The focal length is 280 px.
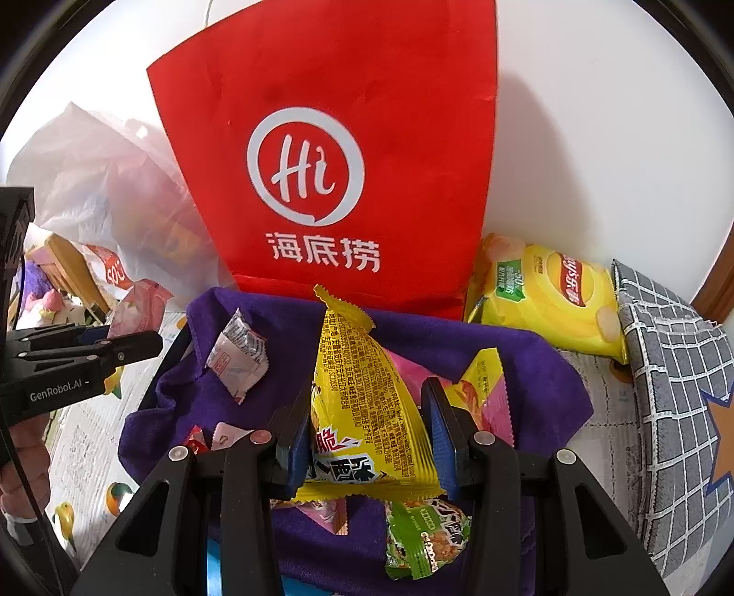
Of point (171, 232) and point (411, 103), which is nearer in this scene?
point (411, 103)

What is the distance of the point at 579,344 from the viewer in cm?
20.6

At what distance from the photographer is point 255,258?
23.1 cm

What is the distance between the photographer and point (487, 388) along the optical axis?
0.170 metres

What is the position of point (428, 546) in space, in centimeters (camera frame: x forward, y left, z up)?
(10.2, -2.7, -11.6)

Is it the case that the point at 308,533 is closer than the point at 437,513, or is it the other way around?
the point at 437,513

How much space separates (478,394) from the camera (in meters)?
0.165

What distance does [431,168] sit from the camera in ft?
0.437

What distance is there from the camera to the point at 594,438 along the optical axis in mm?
165

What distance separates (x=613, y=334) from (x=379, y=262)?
233 millimetres

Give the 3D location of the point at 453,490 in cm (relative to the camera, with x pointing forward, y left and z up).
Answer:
(6.6, -2.3, -5.1)

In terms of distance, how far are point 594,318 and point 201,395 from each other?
1.239 ft

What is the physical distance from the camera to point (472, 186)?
13.4cm

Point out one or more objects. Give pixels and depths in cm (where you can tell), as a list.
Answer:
- yellow crisp bag (551, 298): 21.5 cm
- small white sachet (236, 355): 22.3 cm
- green packet (422, 537): 10.6 cm
- grey checked cushion (675, 413)
- yellow snack packet (363, 404): 9.2 cm

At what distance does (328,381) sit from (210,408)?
7.48 inches

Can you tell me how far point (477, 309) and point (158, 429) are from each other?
11.92 inches

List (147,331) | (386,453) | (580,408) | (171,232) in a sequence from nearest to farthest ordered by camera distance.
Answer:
(386,453), (147,331), (580,408), (171,232)

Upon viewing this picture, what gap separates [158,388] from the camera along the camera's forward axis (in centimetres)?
19.6
